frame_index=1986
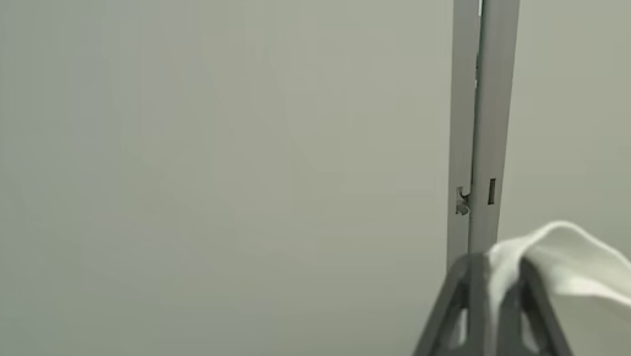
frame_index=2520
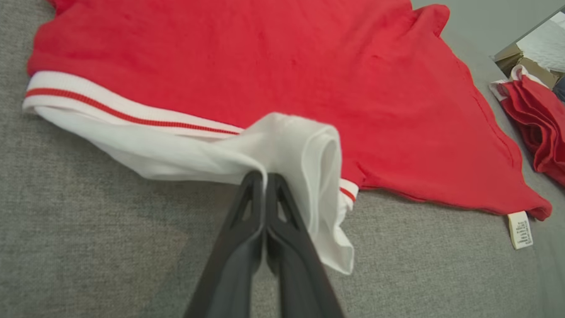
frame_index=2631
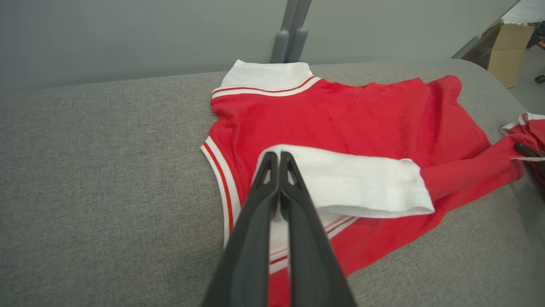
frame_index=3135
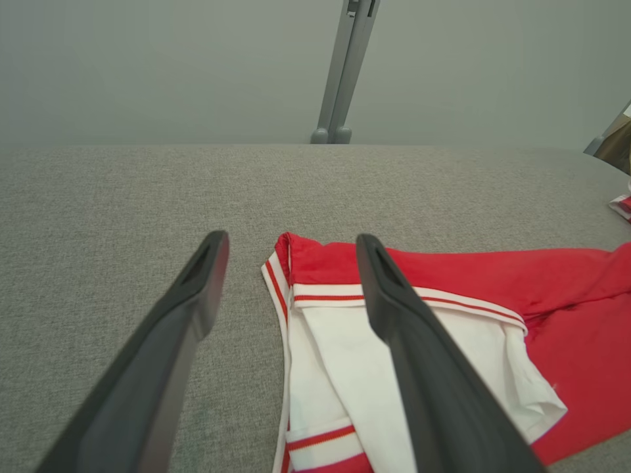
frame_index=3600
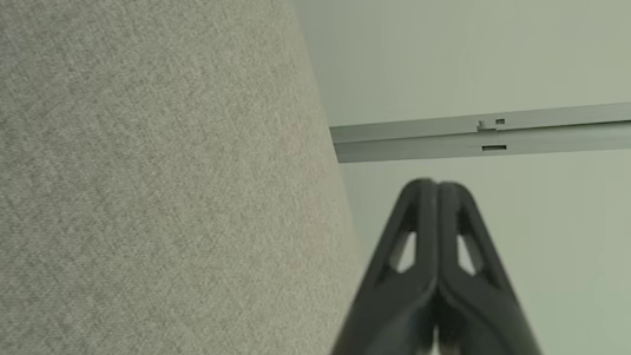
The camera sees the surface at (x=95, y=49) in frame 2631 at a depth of 0.360 metres.
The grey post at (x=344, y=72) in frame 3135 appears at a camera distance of 0.550 metres.
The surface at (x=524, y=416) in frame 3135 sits 0.186 metres from the camera.
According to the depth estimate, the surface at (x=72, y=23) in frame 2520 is 0.115 metres from the camera.
